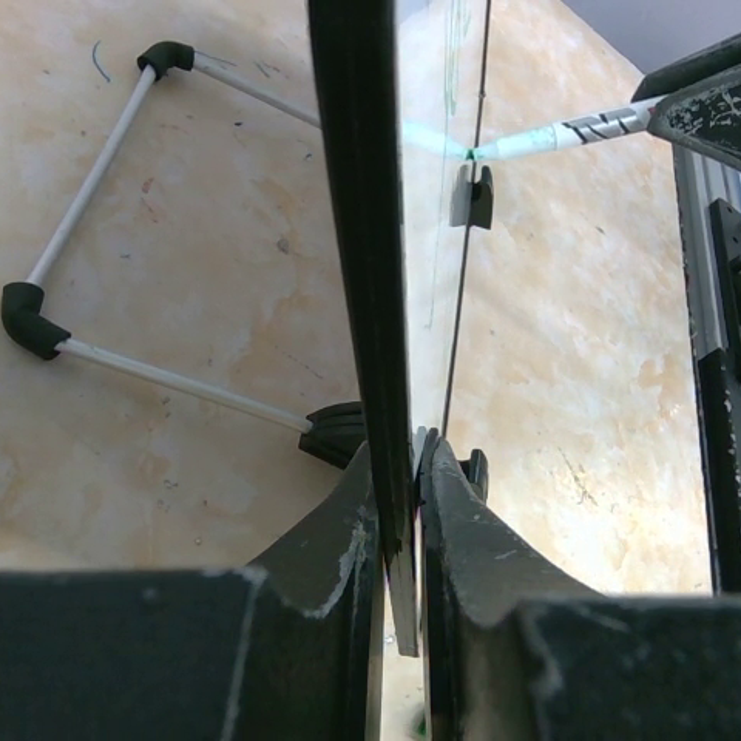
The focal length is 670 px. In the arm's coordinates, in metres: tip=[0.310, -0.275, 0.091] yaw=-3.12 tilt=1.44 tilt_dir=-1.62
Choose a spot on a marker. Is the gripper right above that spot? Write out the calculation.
Marker: at (596, 127)
Spot straight below the gripper: (274, 554)
Error right in the picture ≈ 0.066 m
Error up in the picture ≈ 0.132 m
Picture right, in the arm's axes = (cos(yaw), sin(yaw)) = (cos(-3.12), sin(-3.12)) = (-1.000, -0.022)
Picture up, in the arm's axes = (-sin(yaw), cos(yaw)) = (0.022, -1.000)
Move = error right * picture right + error up * picture up = 0.066 * (-1.000, -0.022) + 0.132 * (0.022, -1.000) = (-0.063, -0.133) m
Target = tip + move = (0.310, -0.275) + (-0.063, -0.133) = (0.247, -0.408) m
Distance to move = sqrt((-0.063)^2 + (-0.133)^2) = 0.147 m
Lined up (within 0.02 m)? 0.147 >= 0.02, so no
